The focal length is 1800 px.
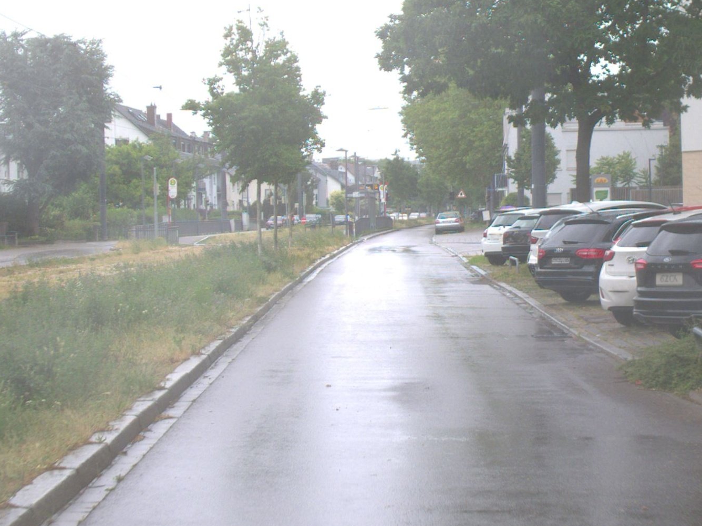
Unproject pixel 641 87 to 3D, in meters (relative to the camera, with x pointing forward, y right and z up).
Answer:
(41.54, 6.72, 4.04)

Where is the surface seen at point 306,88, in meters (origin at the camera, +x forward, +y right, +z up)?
(42.08, -1.05, 4.04)

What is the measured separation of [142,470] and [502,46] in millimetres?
30812

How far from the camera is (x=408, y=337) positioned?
22094 millimetres

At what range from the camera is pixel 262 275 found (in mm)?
32239

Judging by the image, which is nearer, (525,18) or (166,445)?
(166,445)

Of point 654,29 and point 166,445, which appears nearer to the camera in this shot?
point 166,445

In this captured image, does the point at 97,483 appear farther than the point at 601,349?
No

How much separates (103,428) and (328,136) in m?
37.5

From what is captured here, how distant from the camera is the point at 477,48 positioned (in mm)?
41472

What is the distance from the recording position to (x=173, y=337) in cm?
1950

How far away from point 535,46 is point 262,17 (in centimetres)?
696

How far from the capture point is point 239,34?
42367 mm

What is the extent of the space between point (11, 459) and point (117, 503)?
0.94 meters

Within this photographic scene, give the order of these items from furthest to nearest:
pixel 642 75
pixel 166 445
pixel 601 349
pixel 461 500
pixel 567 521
pixel 642 75
pixel 601 349
pixel 166 445
pixel 461 500
pixel 567 521

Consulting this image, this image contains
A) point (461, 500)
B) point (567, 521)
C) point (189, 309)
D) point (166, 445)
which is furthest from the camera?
point (189, 309)

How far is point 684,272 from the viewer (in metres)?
19.1

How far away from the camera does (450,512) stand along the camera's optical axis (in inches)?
359

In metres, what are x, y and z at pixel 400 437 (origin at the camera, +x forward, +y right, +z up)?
(12.20, 0.33, -1.17)

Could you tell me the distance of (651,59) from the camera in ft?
137

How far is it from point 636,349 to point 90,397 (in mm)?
8694

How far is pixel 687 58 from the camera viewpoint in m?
39.5

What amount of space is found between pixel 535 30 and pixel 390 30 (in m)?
4.19
